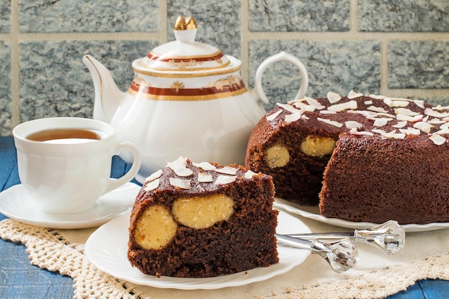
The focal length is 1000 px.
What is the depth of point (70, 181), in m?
0.844
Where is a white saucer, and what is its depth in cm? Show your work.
Position in the image: (119, 265)
Edge pixels: (84, 252), (304, 259)
Apparent size = sqrt((304 - 84)**2 + (259 - 252)**2) = 220 px
Real size ~ 17.1 cm
Distance from the camera = focal length * real size / apparent size = 1000 * 17.1 / 220 = 77.7 cm
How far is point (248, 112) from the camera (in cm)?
96.3
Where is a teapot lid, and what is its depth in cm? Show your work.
Position in the image: (183, 53)
Edge pixels: (133, 63), (227, 57)
Apparent size = sqrt((227 - 133)**2 + (63 - 57)**2) = 94 px
Real size ~ 9.0 cm
Distance from the camera = focal length * real size / apparent size = 1000 * 9.0 / 94 = 95.7 cm
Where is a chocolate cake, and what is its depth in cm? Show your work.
Position in the image: (202, 221)
Edge pixels: (129, 229), (277, 213)
Apparent size = sqrt((277 - 129)**2 + (229 - 213)**2) = 149 px
Real size ~ 11.6 cm
Distance from the camera = focal length * real size / apparent size = 1000 * 11.6 / 149 = 77.9 cm
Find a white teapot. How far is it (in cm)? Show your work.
Position in the image: (183, 102)
Edge pixels: (93, 111), (304, 92)
Apparent size = sqrt((304 - 93)**2 + (111 - 92)**2) = 212 px
Real size ~ 20.0 cm
Distance from the camera = focal length * real size / apparent size = 1000 * 20.0 / 212 = 94.3 cm
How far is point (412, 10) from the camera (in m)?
1.119
